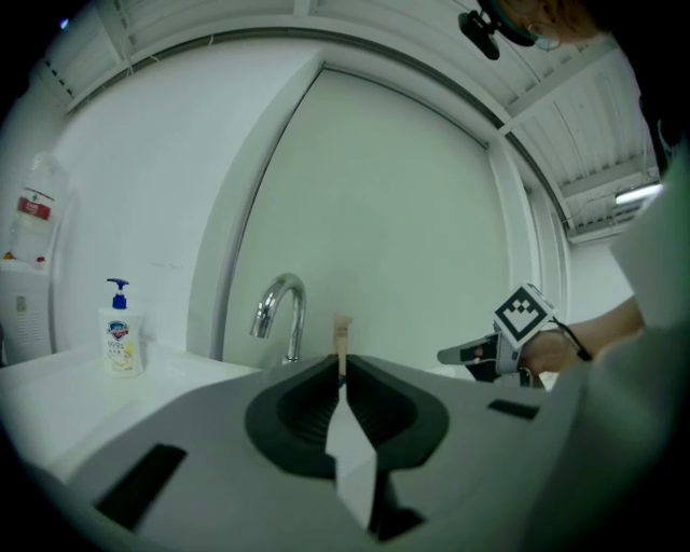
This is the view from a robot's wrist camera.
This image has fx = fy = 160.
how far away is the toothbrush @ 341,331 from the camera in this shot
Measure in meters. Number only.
0.349

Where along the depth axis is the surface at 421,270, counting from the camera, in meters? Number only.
0.622

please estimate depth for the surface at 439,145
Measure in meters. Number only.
0.789

